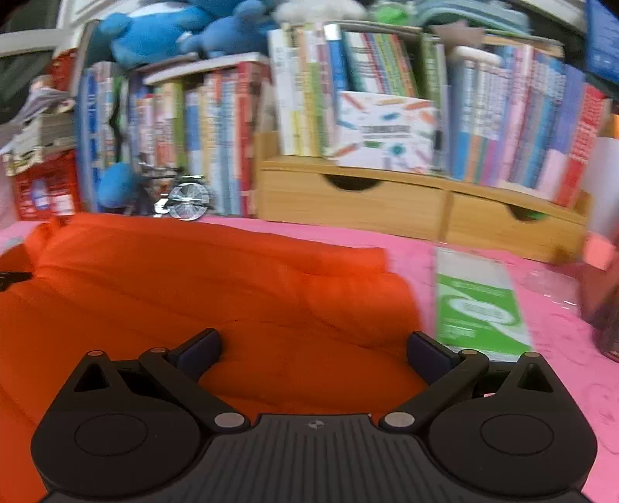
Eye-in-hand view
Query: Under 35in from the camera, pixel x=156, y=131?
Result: Yes
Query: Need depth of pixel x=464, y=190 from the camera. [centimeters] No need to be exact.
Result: 31cm
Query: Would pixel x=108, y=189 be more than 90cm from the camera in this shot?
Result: No
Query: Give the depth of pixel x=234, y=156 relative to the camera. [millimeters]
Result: 385mm
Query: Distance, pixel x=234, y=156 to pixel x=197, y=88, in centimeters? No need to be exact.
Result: 13cm
